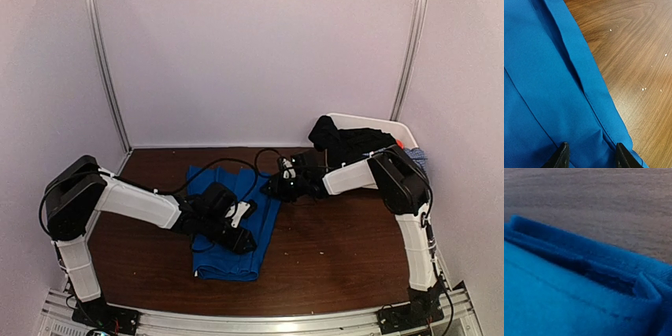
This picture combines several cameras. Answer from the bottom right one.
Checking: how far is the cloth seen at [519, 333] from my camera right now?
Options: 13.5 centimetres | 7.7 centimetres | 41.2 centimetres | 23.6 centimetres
7.7 centimetres
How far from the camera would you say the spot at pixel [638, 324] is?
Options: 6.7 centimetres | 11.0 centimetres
6.7 centimetres
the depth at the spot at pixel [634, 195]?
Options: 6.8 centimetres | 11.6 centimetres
11.6 centimetres
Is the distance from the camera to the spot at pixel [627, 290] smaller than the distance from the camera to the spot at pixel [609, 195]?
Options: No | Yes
Yes
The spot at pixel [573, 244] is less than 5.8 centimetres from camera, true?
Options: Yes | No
No
